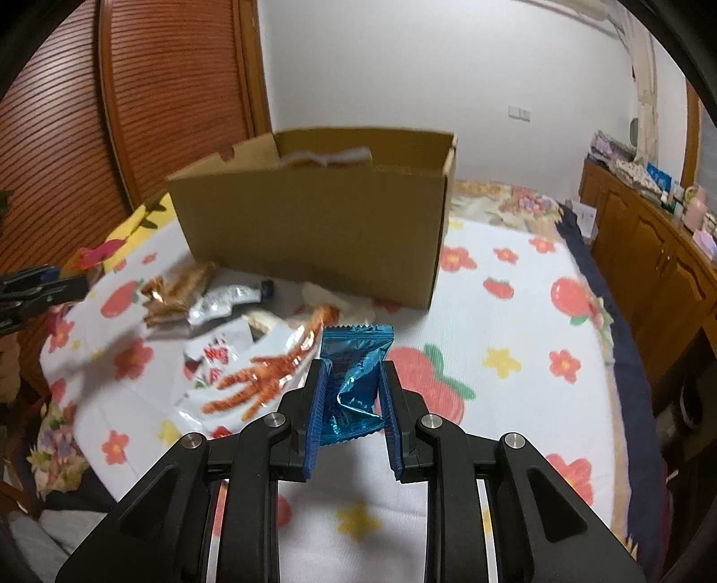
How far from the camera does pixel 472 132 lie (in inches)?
62.16

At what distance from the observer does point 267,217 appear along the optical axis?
0.232m

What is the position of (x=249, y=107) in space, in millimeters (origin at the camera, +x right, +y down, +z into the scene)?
(-482, -892, 1016)

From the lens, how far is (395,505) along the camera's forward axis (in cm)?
12.4

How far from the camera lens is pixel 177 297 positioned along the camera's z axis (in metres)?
0.233

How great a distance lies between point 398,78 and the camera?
4.836 ft

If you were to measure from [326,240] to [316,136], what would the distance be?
26.4 centimetres

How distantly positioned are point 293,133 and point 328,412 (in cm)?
43.7

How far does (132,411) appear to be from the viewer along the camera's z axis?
16.6cm

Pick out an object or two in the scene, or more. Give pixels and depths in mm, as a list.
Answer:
- crumpled blue foil packet [353, 382]: 115 mm

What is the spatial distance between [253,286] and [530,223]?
3.601ft

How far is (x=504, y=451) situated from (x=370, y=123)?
2.180 meters

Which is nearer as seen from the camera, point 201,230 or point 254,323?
point 254,323

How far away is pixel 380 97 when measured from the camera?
63.51 inches

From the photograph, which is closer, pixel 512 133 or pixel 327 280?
pixel 327 280

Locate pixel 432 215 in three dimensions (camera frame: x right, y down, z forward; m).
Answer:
(0.056, -0.056, 0.179)

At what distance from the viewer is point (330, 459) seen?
0.488 feet

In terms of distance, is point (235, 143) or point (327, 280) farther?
point (235, 143)
